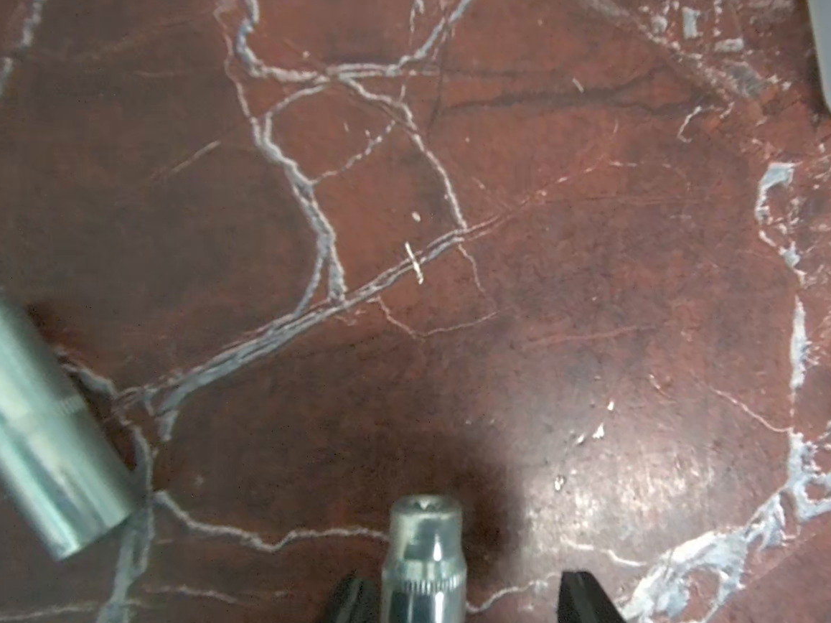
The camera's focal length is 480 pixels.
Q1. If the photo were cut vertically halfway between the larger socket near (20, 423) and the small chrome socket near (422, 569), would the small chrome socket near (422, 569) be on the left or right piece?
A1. right

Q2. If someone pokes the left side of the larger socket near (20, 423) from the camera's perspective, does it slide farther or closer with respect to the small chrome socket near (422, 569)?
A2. closer

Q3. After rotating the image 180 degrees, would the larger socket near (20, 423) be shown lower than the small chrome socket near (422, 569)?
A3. yes

